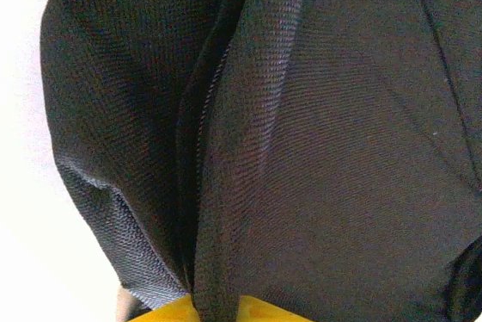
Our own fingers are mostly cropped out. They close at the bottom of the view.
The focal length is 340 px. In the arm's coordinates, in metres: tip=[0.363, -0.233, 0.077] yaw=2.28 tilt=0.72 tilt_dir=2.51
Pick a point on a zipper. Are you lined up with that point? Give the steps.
Zipper: pixel (206, 110)
Where the gripper would land if lowered straight down: (183, 283)
Error right in the image ≈ 0.009 m
Error up in the image ≈ 0.052 m
Image right, in the arm's axes = (cos(yaw), sin(yaw)) = (cos(2.28), sin(2.28)) = (-0.651, 0.759)
Image up, in the arm's axes = (-sin(yaw), cos(yaw)) = (-0.759, -0.651)
Move = error right · image right + error up · image up = 0.009 · (-0.651, 0.759) + 0.052 · (-0.759, -0.651) = (-0.045, -0.027) m
Target = tip + move = (0.363, -0.233) + (-0.045, -0.027) = (0.318, -0.260) m
Distance to move = √((-0.045)² + (-0.027)²) = 0.052 m
Lined up (within 0.02 m)? 0.052 ≥ 0.02, so no
